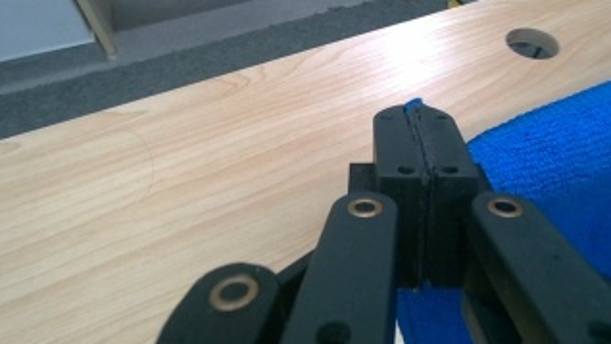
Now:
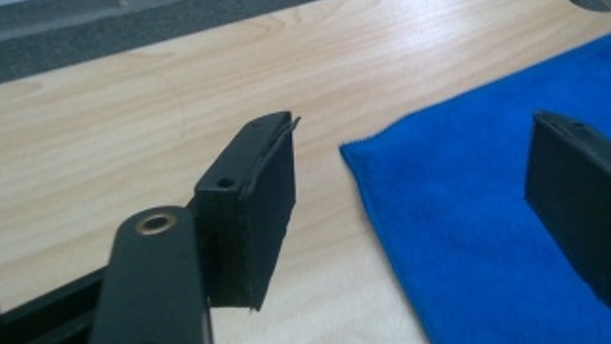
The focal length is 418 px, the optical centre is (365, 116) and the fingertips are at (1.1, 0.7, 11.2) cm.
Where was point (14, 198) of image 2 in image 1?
out of view
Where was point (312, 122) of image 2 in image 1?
[272, 170]
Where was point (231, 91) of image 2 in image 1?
[198, 144]
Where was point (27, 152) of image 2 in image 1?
[3, 209]
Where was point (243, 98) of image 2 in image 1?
[209, 151]
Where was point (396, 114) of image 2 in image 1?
[347, 160]
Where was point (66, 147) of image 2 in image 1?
[40, 202]
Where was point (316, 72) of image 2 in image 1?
[277, 124]
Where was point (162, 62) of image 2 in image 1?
[135, 119]
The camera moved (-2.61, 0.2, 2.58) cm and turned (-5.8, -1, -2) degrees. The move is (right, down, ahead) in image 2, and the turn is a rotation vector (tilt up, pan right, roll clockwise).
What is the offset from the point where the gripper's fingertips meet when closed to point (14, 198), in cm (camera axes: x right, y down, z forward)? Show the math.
Match in image 1: out of view, so can't triangulate
Depth ≈ 22.4 cm
Right of the camera ≈ -19.1 cm
Down from the camera ≈ 4.5 cm
Offset = (right, down, depth) − fingertips = (-19.1, 4.5, 22.4) − (1.1, 0.7, 11.2) = (-20.2, 3.8, 11.2) cm
Between the fingers? no
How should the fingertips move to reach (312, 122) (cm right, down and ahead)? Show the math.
Match in image 1: (272, 170)
Lens distortion: small
Corrected for the turn = (272, 170) rotated by (5.8, 1, 2) degrees = (279, 124)
Parallax in x = 279 − 312 = -33 px
Pixels from centre = 279 − 365 = -86 px
Depth = (focal length × move right − pixels from centre × move ahead) ÷ parallax = (418 × (-2.61) − (-86) × 2.58) ÷ (-33) = (-1090.98 − (-221.88)) ÷ (-33) = -869.1 ÷ (-33) = 26.3 cm
Right of the camera = (x − centre x) × depth ÷ focal length = (312 − 365) × 26.3 ÷ 418 = -3.3 cm
Down from the camera = (y − centre y) × depth ÷ focal length = (122 − 116) × 26.3 ÷ 418 = 0.4 cm
Offset = (right, down, depth) − fingertips = (-3.3, 0.4, 26.3) − (1.1, 0.7, 11.2) = (-4.4, -0.3, 15.1) cm
Between the fingers? no
